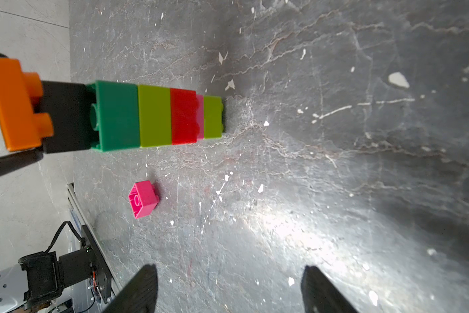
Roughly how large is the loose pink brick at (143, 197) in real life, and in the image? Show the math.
Real size ≈ 4.0 cm
Edge pixels: (138, 182), (149, 214)
Apparent size = √((149 - 138)² + (214 - 182)²) = 34 px
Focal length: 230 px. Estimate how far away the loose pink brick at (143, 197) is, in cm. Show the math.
Depth = focal length · real size / apparent size = 230 · 4.0 / 34 = 27.1 cm
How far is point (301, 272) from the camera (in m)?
0.15
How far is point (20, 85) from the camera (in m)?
0.09
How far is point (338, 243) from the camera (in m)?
0.13
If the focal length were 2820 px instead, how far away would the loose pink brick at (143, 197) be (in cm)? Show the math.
Depth = focal length · real size / apparent size = 2820 · 4.0 / 34 = 331.8 cm
